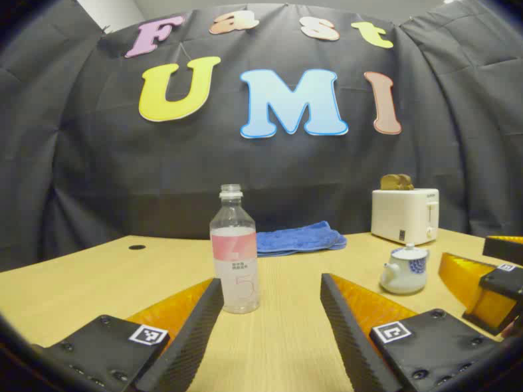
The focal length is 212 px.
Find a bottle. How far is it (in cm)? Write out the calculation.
Pixel: (234, 250)
Edge pixels: (212, 250), (257, 247)
Size in pixels = √((257 - 212)² + (250 - 247)²) = 45 px
Physical size ≈ 6.3 cm
Depth = focal length × physical size / size in pixels = 212 × 6.3 / 45 = 29.7 cm
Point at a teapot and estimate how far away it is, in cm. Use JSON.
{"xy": [404, 269], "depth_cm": 26.5}
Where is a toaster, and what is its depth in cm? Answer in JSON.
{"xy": [405, 214], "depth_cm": 51.7}
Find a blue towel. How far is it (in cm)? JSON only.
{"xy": [299, 239], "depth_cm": 63.6}
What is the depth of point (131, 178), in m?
0.75
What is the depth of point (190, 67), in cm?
75.9
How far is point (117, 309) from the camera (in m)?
0.23
